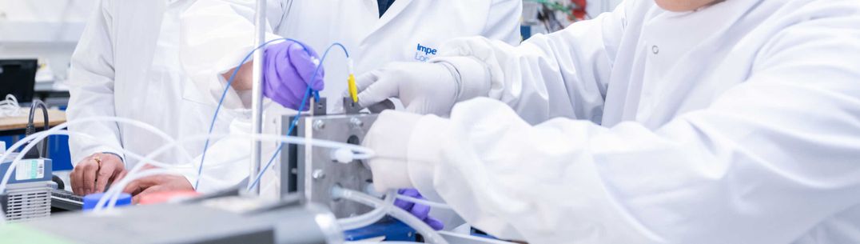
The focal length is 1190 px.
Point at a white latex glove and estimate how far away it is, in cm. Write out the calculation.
Pixel: (425, 85)
Edge pixels: (360, 88), (488, 79)
Span in the image = √((488 − 360)² + (88 − 79)²) = 128 px
Physical span ≈ 22.1 cm
Distance from the camera = focal length × physical span / span in the image = 1190 × 22.1 / 128 = 205.5 cm
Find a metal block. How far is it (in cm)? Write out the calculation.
Pixel: (321, 164)
Edge pixels: (317, 202), (338, 114)
Span in the image = √((338 − 317)² + (202 − 114)²) = 90 px
Physical span ≈ 13.1 cm
Distance from the camera = focal length × physical span / span in the image = 1190 × 13.1 / 90 = 173.2 cm
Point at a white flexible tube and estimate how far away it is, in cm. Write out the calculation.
Pixel: (267, 139)
Edge pixels: (99, 201), (370, 149)
Span in the image = √((370 − 99)² + (201 − 149)²) = 276 px
Physical span ≈ 37.2 cm
Distance from the camera = focal length × physical span / span in the image = 1190 × 37.2 / 276 = 160.4 cm
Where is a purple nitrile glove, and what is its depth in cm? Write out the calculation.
Pixel: (290, 74)
Edge pixels: (290, 41), (291, 108)
Span in the image = √((291 − 290)² + (108 − 41)²) = 67 px
Physical span ≈ 10.5 cm
Distance from the camera = focal length × physical span / span in the image = 1190 × 10.5 / 67 = 186.5 cm
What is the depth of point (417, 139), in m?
1.667
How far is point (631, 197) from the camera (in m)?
1.605
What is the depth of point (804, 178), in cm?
163.2
